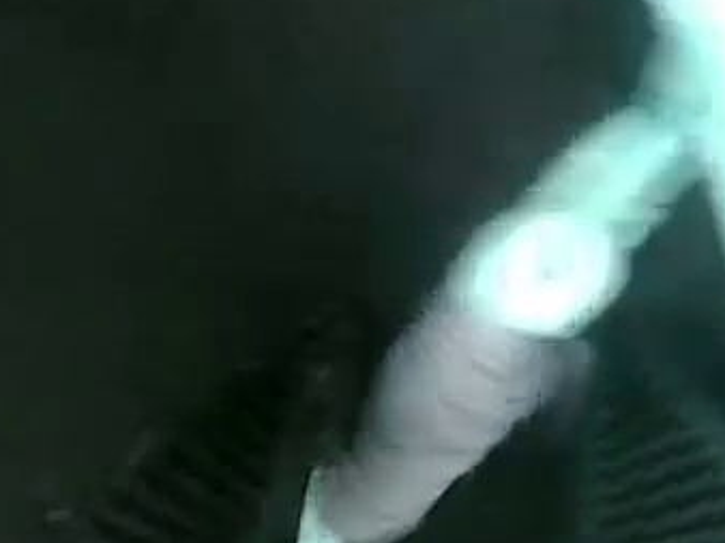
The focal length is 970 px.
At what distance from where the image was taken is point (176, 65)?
104 millimetres

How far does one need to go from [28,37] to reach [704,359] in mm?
88

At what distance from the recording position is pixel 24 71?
10.7 centimetres

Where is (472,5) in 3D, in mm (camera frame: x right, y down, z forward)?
(11, -27, 98)

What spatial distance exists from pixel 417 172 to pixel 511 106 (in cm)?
1.3

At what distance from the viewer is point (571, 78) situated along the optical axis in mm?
102

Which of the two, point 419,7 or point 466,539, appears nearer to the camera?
point 419,7

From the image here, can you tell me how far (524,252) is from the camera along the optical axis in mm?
110

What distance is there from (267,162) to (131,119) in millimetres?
15

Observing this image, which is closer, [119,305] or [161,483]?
[161,483]

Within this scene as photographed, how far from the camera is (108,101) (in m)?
0.107

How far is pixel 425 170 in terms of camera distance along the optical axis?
0.352 feet

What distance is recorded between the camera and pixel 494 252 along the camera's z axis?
0.365 feet

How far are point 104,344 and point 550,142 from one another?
0.197ft

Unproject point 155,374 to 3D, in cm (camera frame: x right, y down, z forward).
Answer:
(-2.6, 1.3, 12.6)

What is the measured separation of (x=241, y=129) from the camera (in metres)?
0.107

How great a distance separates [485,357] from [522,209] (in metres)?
0.018

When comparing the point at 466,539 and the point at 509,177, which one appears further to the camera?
the point at 466,539

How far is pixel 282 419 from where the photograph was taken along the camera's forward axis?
109mm

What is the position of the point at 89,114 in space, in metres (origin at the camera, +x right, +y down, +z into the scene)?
(-0.030, -0.017, 0.108)
